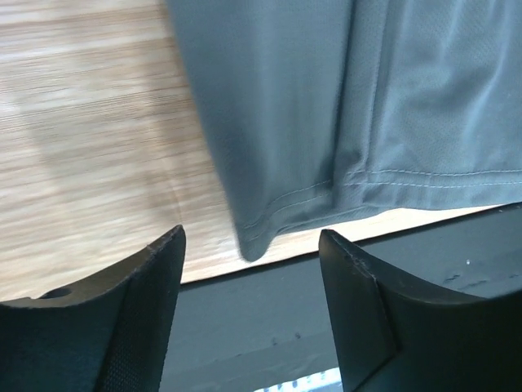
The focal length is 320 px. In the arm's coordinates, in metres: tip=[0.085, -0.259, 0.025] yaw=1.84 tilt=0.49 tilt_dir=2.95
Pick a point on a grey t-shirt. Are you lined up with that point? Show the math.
Grey t-shirt: pixel (345, 110)
Where the gripper would land: (248, 222)
Offset right in the picture ≈ 0.046 m
Offset up in the picture ≈ 0.054 m
Picture right, in the arm's axes = (cos(yaw), sin(yaw)) = (cos(1.84), sin(1.84)) = (-0.266, 0.964)
Picture up, in the arm's axes = (-sin(yaw), cos(yaw)) = (-0.964, -0.266)
Move = offset right × picture right + offset up × picture up = 0.046 × (-0.266, 0.964) + 0.054 × (-0.964, -0.266) = (-0.064, 0.030) m
New position = tip + move = (0.085, -0.259) + (-0.064, 0.030) = (0.021, -0.229) m
Distance to move = √((-0.064)² + 0.030²) = 0.071 m
Lined up (within 0.02 m)? 0.071 ≥ 0.02, so no
